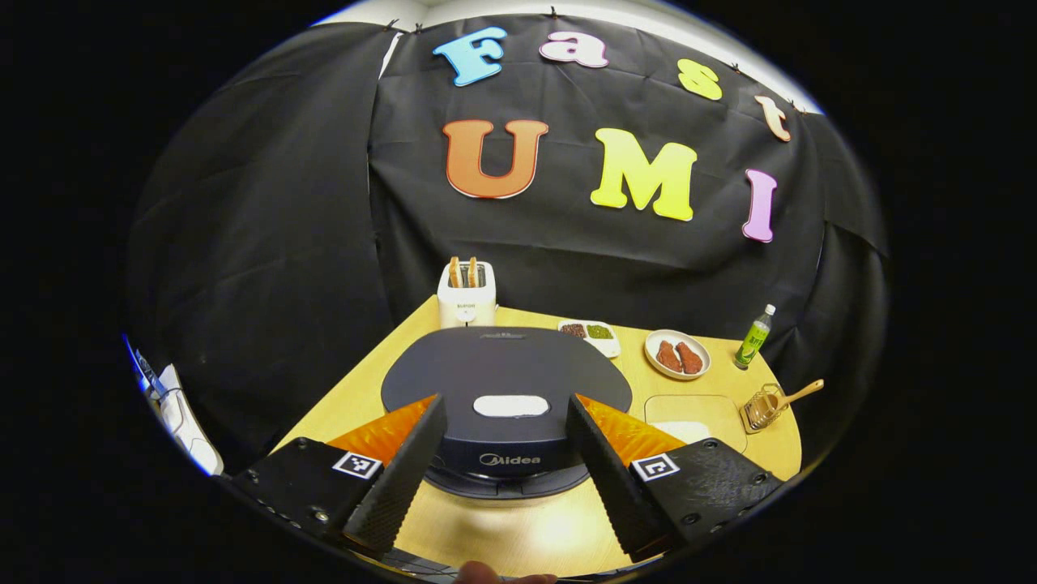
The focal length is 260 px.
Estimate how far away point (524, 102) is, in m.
0.558
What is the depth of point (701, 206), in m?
0.613
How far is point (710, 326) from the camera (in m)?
0.720
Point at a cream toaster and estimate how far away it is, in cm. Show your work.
Position in the image: (467, 296)
Endpoints: (436, 293), (495, 289)
Apparent size = √((495 − 436)² + (293 − 289)²) = 59 px
True size ≈ 11.2 cm
Depth = focal length × true size ÷ apparent size = 260 × 11.2 ÷ 59 = 49.4 cm
